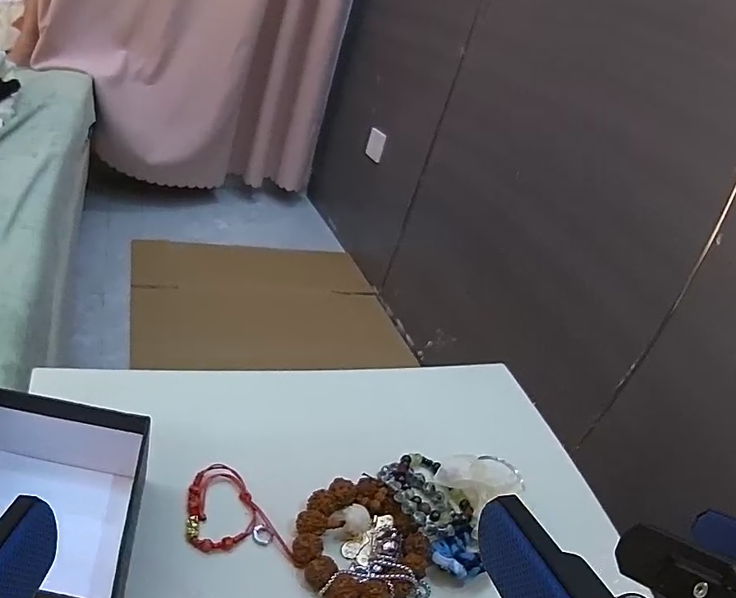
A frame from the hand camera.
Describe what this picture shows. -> Beaded bracelets and other jewellery lie on a white table beside a black-rimmed box, with gripper fingers at the bottom edge and a flat piece of cardboard, a pink curtain and a dark panelled wall beyond.
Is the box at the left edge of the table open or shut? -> The box is open.
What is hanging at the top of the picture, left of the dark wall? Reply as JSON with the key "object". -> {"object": "pink curtain"}
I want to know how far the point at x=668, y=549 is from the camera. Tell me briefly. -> Maybe 12.8 cm.
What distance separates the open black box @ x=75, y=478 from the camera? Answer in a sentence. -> The camera is 25.5 cm from the open black box @ x=75, y=478.
